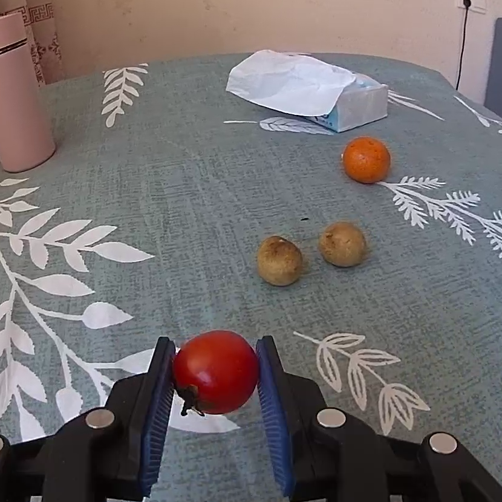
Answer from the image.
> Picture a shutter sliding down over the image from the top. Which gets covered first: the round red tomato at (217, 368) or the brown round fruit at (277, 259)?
The brown round fruit.
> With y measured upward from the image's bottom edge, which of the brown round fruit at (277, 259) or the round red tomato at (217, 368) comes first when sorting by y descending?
The brown round fruit.
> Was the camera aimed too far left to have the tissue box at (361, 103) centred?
Yes.
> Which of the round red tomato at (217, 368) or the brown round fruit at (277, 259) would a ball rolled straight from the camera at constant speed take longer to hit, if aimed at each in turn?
The brown round fruit.
